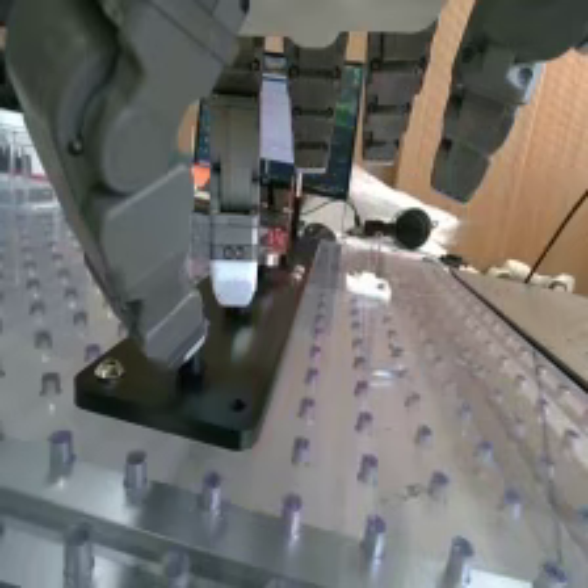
Which one's nearer, pixel x=318, y=329 or the bar at pixel x=219, y=400? Use a full sentence. In the comparison between pixel x=318, y=329 and the bar at pixel x=219, y=400, the closer to the camera is the bar at pixel x=219, y=400.
Which one's nearer, pixel x=465, y=416 or pixel x=521, y=227? Use a full sentence. In the comparison between pixel x=465, y=416 and pixel x=521, y=227, the closer to the camera is pixel x=465, y=416.
Which one's nearer, pixel x=547, y=387 or pixel x=122, y=442? Use a full sentence. In the comparison between pixel x=547, y=387 and pixel x=122, y=442, the closer to the camera is pixel x=122, y=442.
Which one's nearer, pixel x=200, y=544 or pixel x=515, y=363? Use a full sentence. In the comparison between pixel x=200, y=544 and pixel x=515, y=363, the closer to the camera is pixel x=200, y=544.
How far is pixel x=521, y=227 away from the bar at pixel x=219, y=400? Use a full sentence. Measured in 3D, the distance from pixel x=521, y=227 to the bar at pixel x=219, y=400 is 120.0 inches.
Please give distance of pixel x=200, y=544 from pixel x=122, y=442. Use a full sentence. The distance of pixel x=200, y=544 from pixel x=122, y=442 is about 1.7 inches.
